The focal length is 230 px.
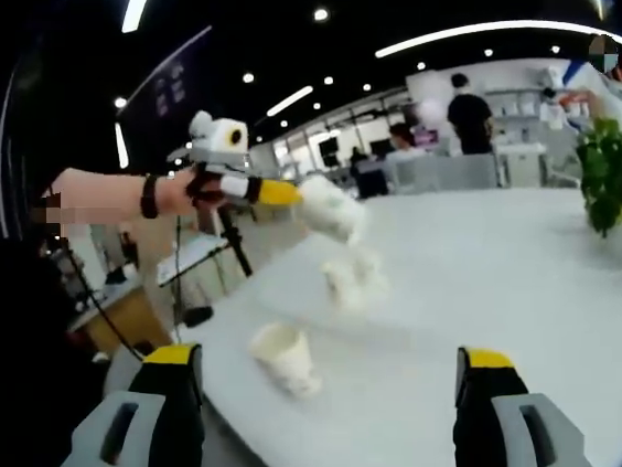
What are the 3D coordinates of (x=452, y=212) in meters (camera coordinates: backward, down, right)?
(-0.745, -0.083, 0.517)

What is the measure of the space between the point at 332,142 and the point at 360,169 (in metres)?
0.847

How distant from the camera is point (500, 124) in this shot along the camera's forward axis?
311.2 centimetres

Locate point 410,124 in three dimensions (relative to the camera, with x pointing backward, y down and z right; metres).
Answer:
(-2.653, -1.466, 1.286)

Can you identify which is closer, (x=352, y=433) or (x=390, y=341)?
(x=352, y=433)

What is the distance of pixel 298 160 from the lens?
5.660 m

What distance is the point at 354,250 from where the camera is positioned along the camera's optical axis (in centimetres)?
71.9

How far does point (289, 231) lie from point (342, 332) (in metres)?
4.165

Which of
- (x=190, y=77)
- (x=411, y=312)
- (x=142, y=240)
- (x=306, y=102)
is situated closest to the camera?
(x=411, y=312)

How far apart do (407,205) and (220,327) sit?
0.888m

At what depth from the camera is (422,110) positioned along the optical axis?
8.324 feet

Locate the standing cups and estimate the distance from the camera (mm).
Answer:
(354, 280), 459 mm

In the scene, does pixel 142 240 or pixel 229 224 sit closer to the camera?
pixel 229 224

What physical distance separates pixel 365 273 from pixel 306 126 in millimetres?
5688

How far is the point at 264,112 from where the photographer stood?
485.8 cm

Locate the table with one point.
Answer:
(535, 308)

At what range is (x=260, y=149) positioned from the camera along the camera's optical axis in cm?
557.2

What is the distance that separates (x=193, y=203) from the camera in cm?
31.3

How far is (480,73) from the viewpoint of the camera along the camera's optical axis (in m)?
2.918
